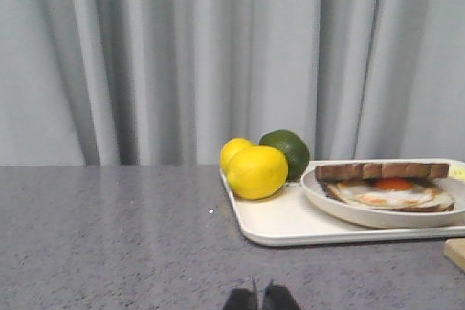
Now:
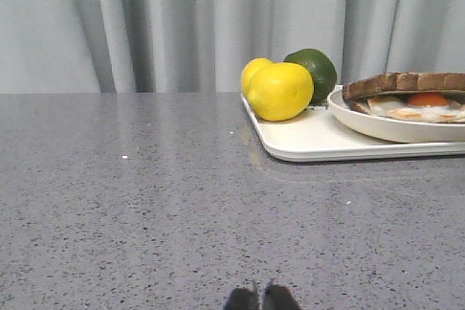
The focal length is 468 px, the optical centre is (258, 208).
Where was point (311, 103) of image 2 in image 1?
[286, 180]
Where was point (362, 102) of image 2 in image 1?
[332, 184]
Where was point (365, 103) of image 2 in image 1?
[336, 186]
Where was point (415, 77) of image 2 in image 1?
[379, 166]
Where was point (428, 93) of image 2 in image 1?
[392, 178]
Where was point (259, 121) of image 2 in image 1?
[238, 200]
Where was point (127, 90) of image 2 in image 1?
[111, 162]
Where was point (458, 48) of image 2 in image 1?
[422, 126]
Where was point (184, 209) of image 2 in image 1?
[166, 299]
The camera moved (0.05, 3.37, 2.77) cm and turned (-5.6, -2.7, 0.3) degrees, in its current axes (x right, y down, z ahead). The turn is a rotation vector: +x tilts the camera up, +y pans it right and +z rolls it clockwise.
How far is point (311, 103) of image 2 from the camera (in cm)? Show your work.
In image 1: (286, 180)
Lens distortion: small
Corrected for the turn = (286, 180) rotated by (5.6, 2.7, -0.3) degrees = (308, 133)
Parallax in y = 133 − 103 = 30 px
Pixels from centre = 133 − 208 = -75 px
Depth = (focal length × move down − pixels from centre × move ahead) ÷ parallax = (468 × 3.37 − (-75) × 2.77) ÷ 30 = (1577.16 − (-207.75)) ÷ 30 = 1784.91 ÷ 30 = 59.5 cm
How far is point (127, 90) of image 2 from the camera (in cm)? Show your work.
In image 1: (111, 162)
Lens distortion: small
Corrected for the turn = (111, 162) rotated by (5.6, 2.7, -0.3) degrees = (133, 117)
Parallax in y = 117 − 90 = 27 px
Pixels from centre = 117 − 208 = -91 px
Depth = (focal length × move down − pixels from centre × move ahead) ÷ parallax = (468 × 3.37 − (-91) × 2.77) ÷ 27 = (1577.16 − (-252.07)) ÷ 27 = 1829.23 ÷ 27 = 67.7 cm
